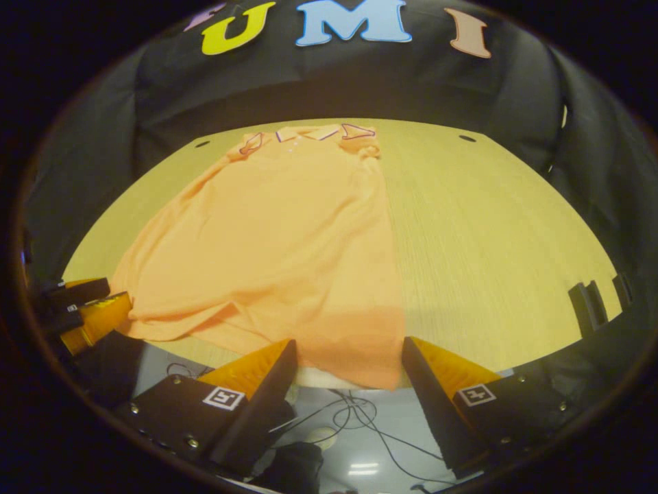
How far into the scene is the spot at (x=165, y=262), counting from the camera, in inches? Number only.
8.0

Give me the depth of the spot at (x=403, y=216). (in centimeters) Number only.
23.2

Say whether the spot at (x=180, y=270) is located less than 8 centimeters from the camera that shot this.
no

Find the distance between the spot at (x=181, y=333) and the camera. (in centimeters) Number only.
14.9

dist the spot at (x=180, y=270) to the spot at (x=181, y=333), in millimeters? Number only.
78

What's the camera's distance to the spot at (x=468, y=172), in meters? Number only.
0.314

